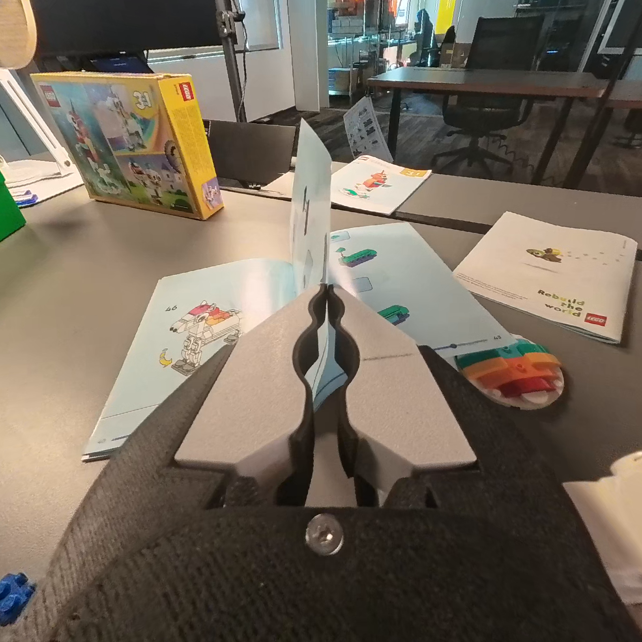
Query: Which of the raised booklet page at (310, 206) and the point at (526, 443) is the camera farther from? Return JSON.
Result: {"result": "raised booklet page at (310, 206)"}
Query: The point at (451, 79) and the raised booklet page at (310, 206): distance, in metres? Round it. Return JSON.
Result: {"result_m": 2.29}
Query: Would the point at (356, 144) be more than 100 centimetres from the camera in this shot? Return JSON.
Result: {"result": true}
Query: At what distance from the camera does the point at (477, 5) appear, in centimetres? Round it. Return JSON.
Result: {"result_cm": 431}
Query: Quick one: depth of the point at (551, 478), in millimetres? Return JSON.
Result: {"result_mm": 61}
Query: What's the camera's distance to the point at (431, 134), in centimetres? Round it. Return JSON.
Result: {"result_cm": 358}
